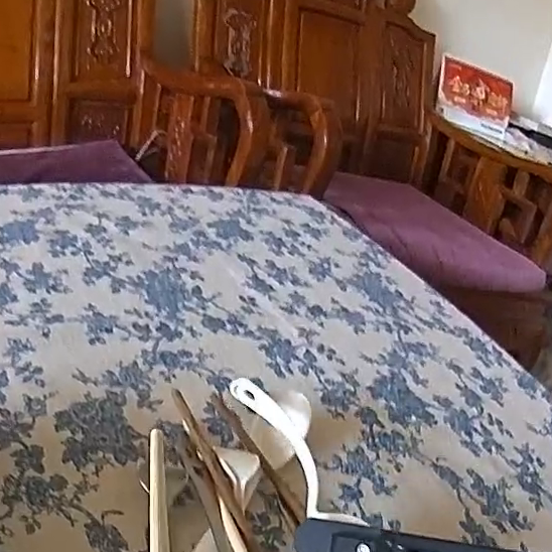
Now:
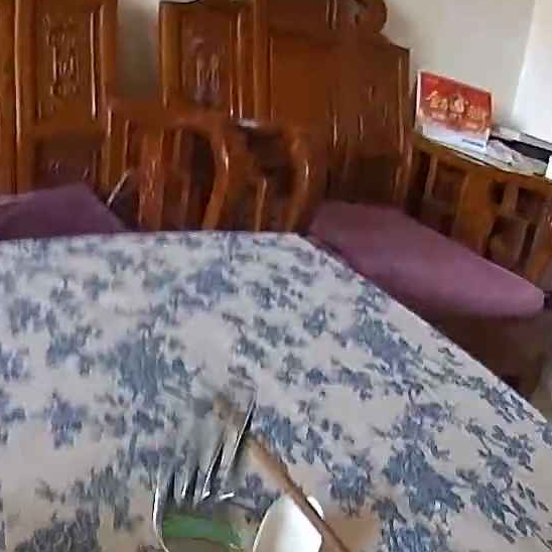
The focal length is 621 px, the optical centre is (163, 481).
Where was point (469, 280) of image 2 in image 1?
[474, 254]
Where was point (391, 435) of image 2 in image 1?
[378, 362]
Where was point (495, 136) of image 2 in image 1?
[513, 124]
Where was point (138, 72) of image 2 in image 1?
[172, 38]
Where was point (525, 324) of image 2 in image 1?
[526, 302]
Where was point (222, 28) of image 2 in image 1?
[255, 2]
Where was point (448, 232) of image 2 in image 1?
[460, 211]
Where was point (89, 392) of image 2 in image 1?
[119, 306]
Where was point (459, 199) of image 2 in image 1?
[472, 181]
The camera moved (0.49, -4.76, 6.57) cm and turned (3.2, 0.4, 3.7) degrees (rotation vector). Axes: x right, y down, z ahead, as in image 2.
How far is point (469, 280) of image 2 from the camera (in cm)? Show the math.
Match in image 1: (474, 254)
Lens distortion: too large to triangulate
Estimated depth ≈ 100.5 cm
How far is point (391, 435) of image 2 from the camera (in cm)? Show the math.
Match in image 1: (378, 362)
Lens distortion: too large to triangulate
Estimated depth ≈ 41.5 cm
